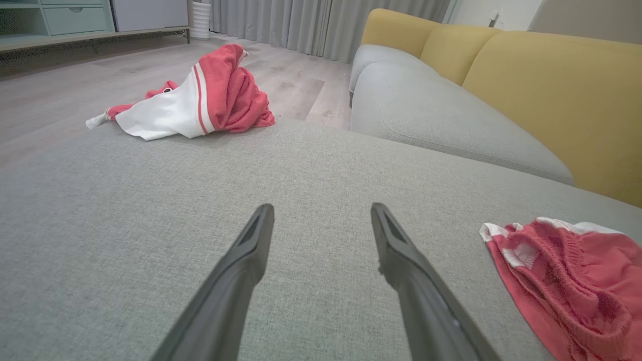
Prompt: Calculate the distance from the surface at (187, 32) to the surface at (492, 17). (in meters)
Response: 2.838 m

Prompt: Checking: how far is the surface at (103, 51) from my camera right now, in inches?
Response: 70.4 in

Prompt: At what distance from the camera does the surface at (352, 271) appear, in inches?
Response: 7.5 in

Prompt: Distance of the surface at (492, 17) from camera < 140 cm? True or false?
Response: false

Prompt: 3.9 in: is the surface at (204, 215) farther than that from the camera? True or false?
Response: true

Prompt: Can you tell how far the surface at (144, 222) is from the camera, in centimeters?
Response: 19.3 cm

